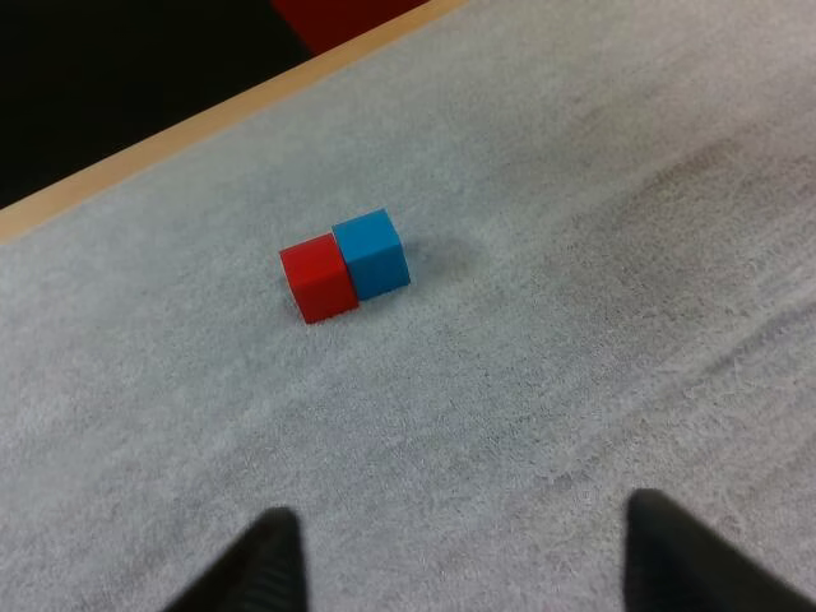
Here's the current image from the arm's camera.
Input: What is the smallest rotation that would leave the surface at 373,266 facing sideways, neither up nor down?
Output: 1 deg
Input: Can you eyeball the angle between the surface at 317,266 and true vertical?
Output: 88 deg
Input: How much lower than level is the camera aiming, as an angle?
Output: 49 deg
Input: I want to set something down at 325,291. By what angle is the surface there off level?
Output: 90 deg
